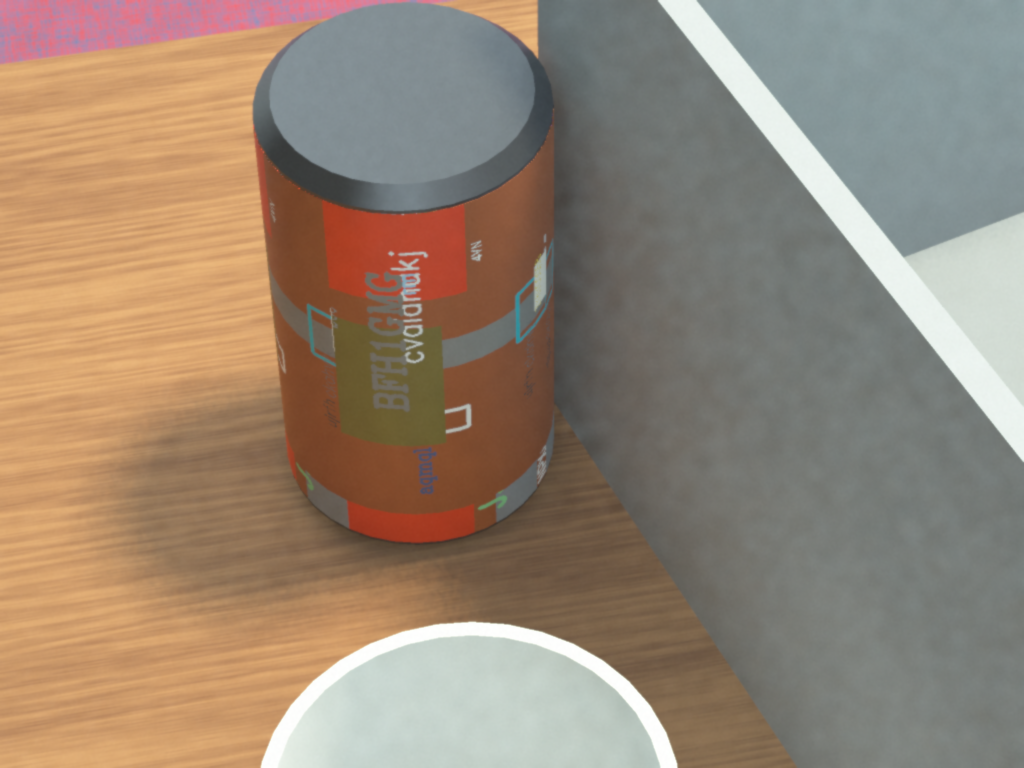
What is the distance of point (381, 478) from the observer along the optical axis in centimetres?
69.4

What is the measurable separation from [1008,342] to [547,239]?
150 mm

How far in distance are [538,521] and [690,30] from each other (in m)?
0.173

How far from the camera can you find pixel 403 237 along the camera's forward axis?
631mm

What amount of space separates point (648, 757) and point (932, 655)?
0.059m

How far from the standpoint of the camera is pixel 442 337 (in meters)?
0.657

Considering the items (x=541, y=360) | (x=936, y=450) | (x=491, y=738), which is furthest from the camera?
(x=541, y=360)

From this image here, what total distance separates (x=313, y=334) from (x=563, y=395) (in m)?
0.092

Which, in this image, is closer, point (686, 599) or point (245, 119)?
point (686, 599)

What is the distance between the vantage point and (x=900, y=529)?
0.570m

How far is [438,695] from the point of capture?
1.954 ft

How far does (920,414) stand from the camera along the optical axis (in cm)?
54.3

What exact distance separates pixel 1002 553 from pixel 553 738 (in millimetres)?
114

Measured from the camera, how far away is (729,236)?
0.599m

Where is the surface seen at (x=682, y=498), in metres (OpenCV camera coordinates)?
(0.039, 0.026, 0.681)

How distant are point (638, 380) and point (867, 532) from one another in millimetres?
108

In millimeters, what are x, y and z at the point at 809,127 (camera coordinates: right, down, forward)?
(72, -62, 719)

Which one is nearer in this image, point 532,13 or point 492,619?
point 492,619

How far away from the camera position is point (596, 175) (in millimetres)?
659

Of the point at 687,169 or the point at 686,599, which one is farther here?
the point at 686,599

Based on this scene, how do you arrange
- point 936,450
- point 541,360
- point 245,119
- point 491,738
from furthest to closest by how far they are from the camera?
point 245,119, point 541,360, point 491,738, point 936,450

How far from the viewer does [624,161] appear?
2.099 ft

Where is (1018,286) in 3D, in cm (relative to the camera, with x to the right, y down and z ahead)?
(13.1, -2.5, 76.7)
